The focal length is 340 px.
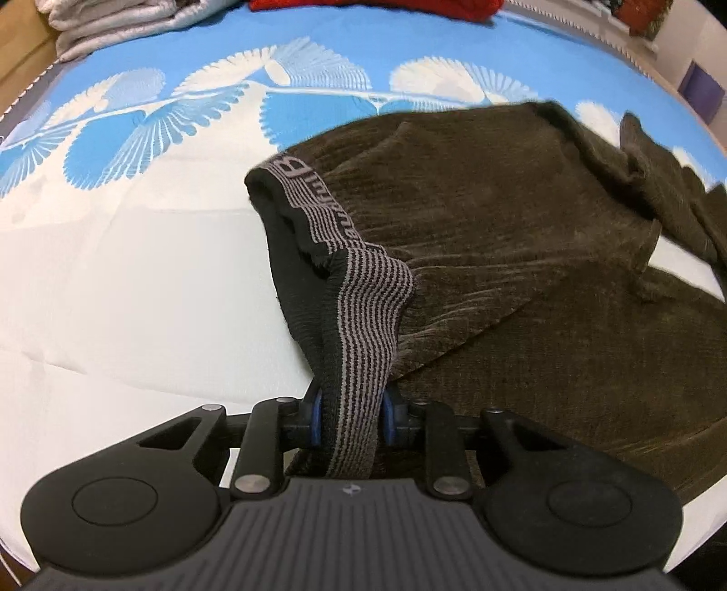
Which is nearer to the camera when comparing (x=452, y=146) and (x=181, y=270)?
(x=181, y=270)

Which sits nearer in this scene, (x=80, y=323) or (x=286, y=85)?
(x=80, y=323)

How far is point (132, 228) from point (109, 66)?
0.566 meters

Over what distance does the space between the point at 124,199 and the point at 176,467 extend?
331 mm

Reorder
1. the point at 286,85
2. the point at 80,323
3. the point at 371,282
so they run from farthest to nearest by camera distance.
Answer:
the point at 286,85 → the point at 80,323 → the point at 371,282

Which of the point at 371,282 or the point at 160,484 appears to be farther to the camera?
the point at 371,282

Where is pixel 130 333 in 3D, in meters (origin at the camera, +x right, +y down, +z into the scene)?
(-0.178, 0.024, 0.226)

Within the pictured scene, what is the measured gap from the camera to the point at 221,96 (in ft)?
1.179

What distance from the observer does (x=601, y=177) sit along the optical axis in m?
0.313

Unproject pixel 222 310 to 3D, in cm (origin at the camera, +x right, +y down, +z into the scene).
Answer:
(-9.8, 0.6, 24.0)

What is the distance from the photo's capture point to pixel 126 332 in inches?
8.89

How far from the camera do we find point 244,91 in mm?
365

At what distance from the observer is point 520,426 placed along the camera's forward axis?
0.086m

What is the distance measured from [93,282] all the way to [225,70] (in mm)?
367

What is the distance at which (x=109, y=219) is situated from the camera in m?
0.270

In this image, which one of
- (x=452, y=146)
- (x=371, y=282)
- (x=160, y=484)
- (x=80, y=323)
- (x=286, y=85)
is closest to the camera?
(x=160, y=484)

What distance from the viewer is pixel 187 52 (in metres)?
0.436

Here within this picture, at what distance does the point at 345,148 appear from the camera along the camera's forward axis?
28.8 cm

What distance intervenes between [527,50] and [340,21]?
42.3 cm

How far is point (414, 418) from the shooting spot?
104 millimetres

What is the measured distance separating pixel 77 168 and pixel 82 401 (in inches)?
12.20

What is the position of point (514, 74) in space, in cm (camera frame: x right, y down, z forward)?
(28.4, -40.5, 45.4)

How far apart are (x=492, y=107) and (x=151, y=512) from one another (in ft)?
1.568
